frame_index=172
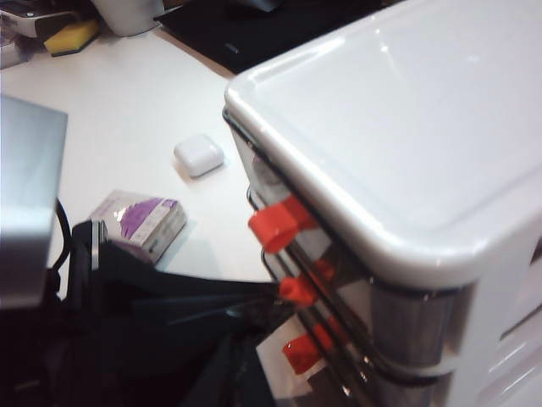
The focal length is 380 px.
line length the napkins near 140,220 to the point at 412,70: 9.7 inches.
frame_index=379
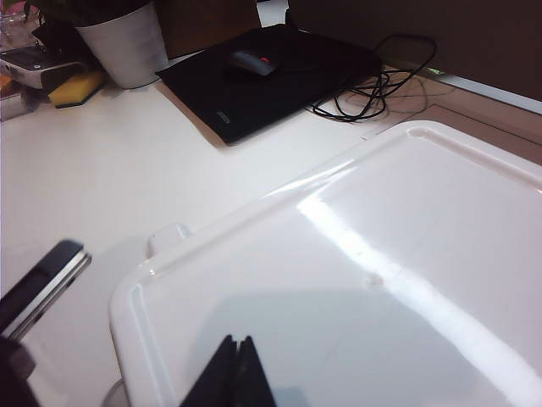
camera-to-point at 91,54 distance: 33.9 inches.
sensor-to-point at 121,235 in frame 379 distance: 17.2 inches.
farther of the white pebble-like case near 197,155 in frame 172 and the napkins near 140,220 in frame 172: The white pebble-like case.
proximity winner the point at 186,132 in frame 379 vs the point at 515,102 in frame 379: The point at 515,102 in frame 379.
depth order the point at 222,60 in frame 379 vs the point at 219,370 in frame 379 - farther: The point at 222,60 in frame 379.
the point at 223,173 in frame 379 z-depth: 19.0 inches.
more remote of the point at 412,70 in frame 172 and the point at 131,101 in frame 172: The point at 131,101 in frame 172.
